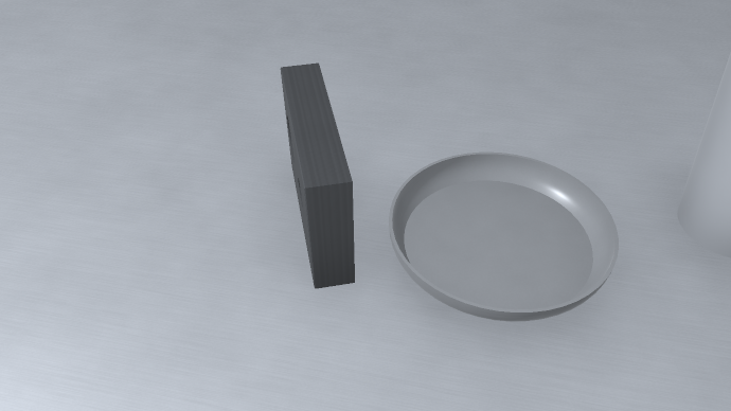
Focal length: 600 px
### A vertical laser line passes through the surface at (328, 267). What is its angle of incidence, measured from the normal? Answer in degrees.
90 deg

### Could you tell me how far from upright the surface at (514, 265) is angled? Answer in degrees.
90 deg

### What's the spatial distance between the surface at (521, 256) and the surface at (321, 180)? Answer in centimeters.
12 cm

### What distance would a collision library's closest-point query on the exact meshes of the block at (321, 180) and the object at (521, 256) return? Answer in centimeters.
2 cm

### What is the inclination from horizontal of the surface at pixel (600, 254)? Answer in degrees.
47 deg

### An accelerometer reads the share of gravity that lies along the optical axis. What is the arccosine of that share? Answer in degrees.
47 deg

